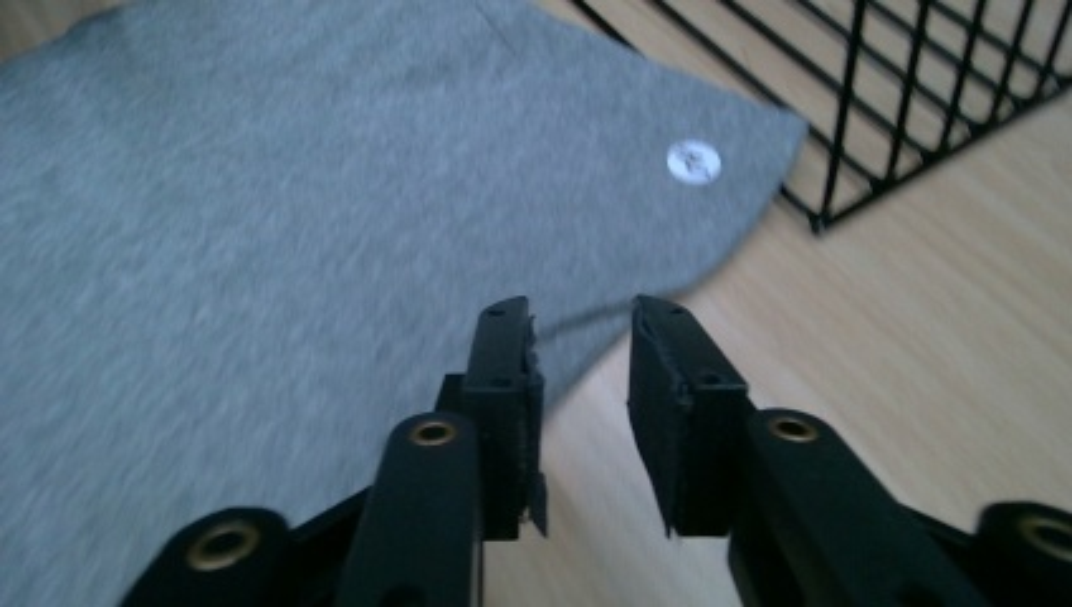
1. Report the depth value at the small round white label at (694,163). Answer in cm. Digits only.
19.5
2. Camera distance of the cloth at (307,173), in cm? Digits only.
17.9
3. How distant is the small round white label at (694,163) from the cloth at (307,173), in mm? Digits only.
132
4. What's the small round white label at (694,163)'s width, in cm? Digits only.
1.8
